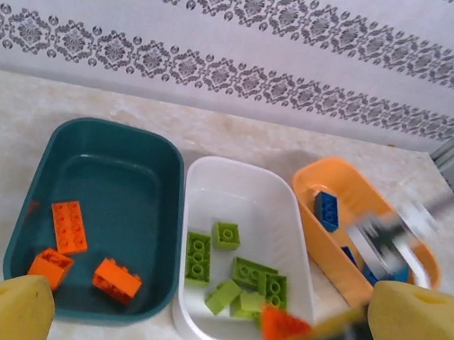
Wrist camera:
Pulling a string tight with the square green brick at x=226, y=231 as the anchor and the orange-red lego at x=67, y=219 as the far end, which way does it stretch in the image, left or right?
left
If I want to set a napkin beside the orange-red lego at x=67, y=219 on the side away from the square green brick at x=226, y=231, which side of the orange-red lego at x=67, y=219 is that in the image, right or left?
left
